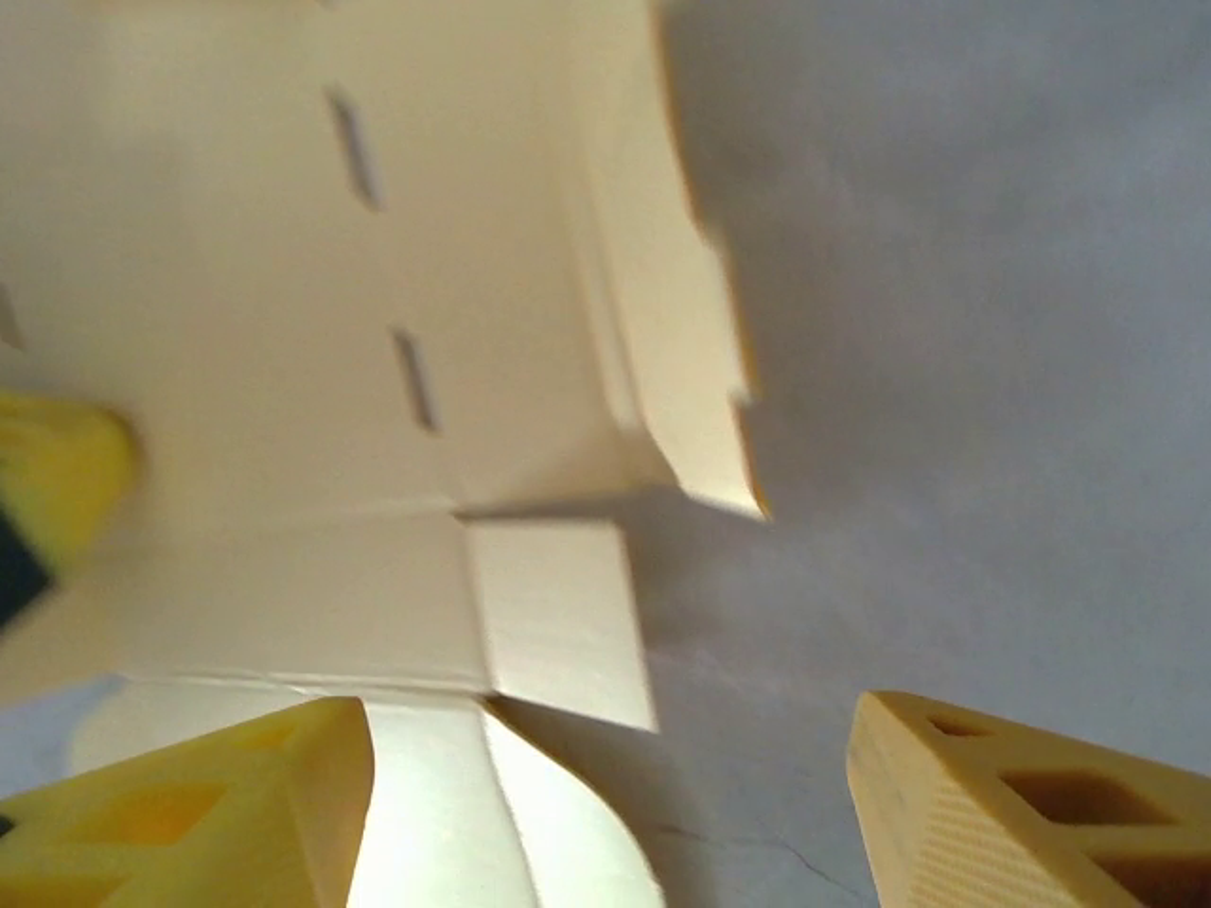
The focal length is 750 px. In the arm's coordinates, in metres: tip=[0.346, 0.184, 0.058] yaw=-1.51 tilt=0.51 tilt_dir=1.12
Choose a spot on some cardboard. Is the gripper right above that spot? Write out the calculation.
Cardboard: pixel (246, 284)
Spot straight below the gripper: (717, 605)
Gap right in the picture ~ -0.110 m
Gap up in the picture ~ 0.058 m
Picture right, in the arm's axes = (cos(yaw), sin(yaw)) = (cos(-1.51), sin(-1.51)) = (0.061, -0.998)
Picture up, in the arm's axes = (-sin(yaw), cos(yaw)) = (0.998, 0.061)
Move = gap right * picture right + gap up * picture up = -0.110 * (0.061, -0.998) + 0.058 * (0.998, 0.061) = (0.051, 0.113) m
Goal = tip + move = (0.346, 0.184) + (0.051, 0.113) = (0.397, 0.297) m
Distance to move = sqrt(0.051**2 + 0.113**2) = 0.124 m
Lined up (within 0.02 m)? 0.124 >= 0.02, so no
